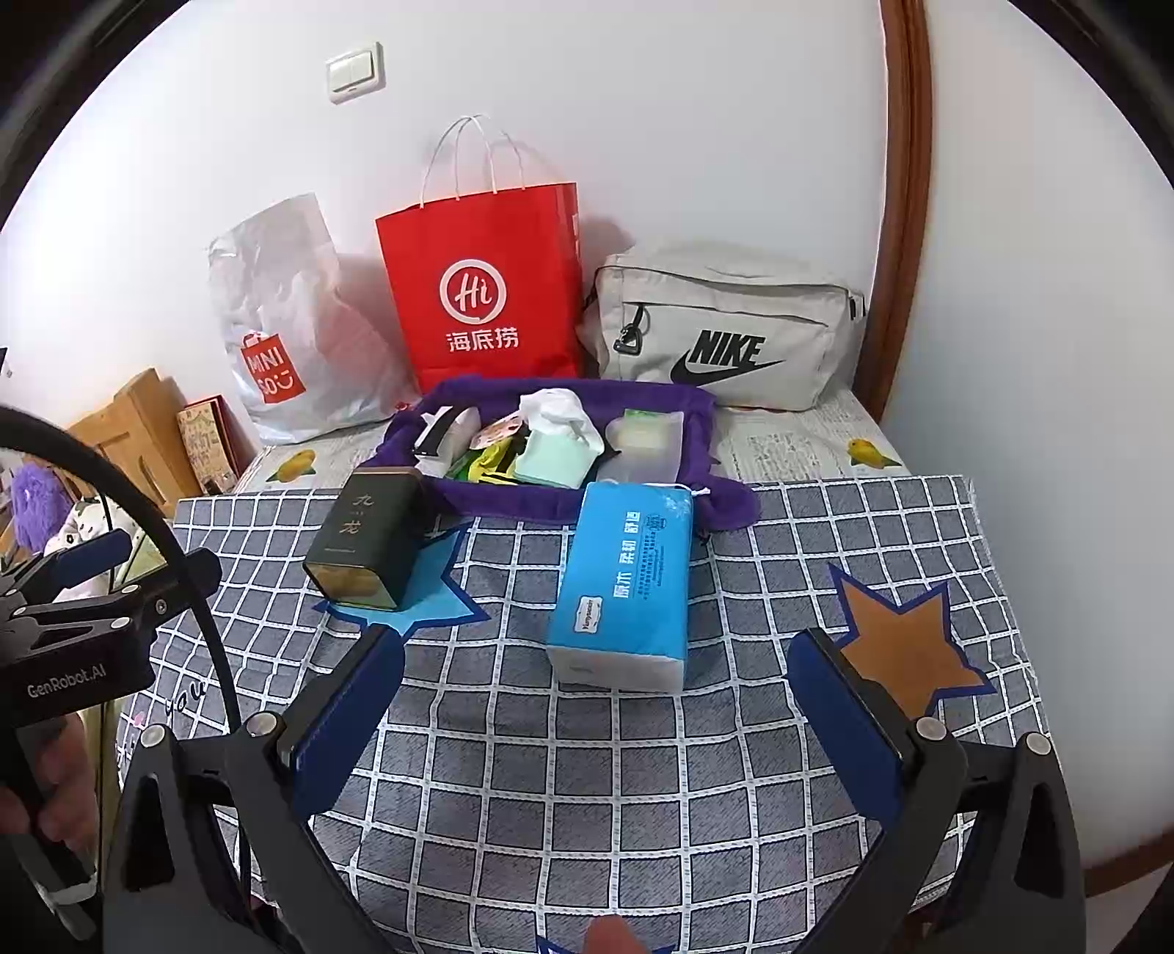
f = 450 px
Express the location of the blue tissue pack relative to the camera as a 3D vector in mm, with the axes being x right, y down, z forward.
(16, 71, 282)
